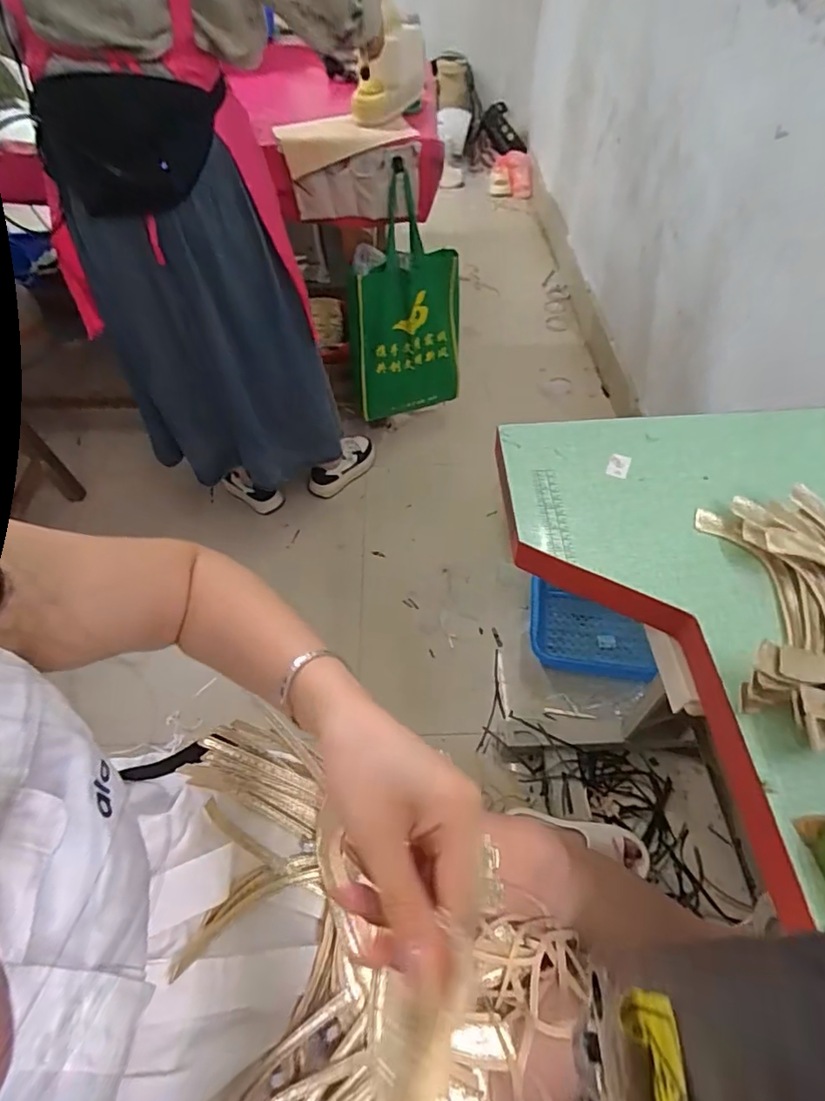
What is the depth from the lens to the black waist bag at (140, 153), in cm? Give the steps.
Edges: (30, 101), (224, 101)
Physical span across the line of sight ≈ 28.5 cm
Apparent span = 224 - 30 = 194 px
Focal length ≈ 540 px
Distance from the camera = focal length * physical span / apparent span = 540 * 28.5 / 194 = 79.3 cm
